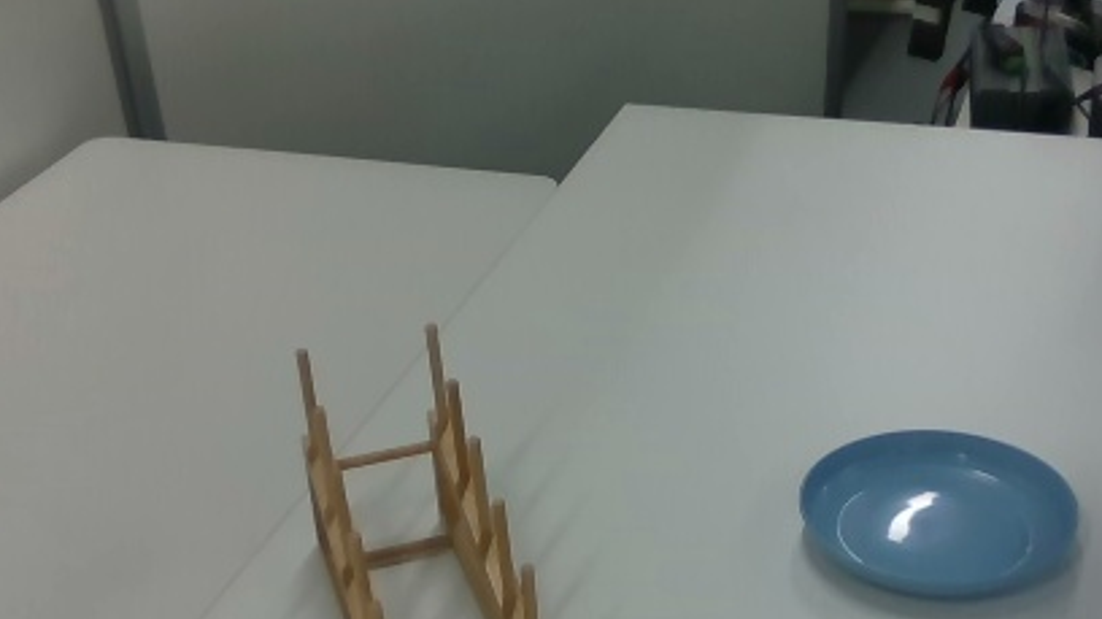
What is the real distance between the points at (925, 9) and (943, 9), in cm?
1.2
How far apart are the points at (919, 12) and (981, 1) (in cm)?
10.3
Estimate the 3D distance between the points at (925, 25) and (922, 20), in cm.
0.4
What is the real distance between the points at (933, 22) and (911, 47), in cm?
2.2
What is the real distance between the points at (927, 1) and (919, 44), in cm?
3.9
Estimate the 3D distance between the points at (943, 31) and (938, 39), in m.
0.006
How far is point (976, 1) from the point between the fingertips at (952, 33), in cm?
4.4
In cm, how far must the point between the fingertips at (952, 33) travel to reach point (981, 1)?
4.4
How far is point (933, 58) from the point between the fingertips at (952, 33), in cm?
5.0
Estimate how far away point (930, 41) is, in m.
1.030
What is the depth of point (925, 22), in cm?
102.5
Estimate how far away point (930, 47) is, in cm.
103.2
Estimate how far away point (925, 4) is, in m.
1.016
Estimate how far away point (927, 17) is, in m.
1.026
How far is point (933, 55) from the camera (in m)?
1.039
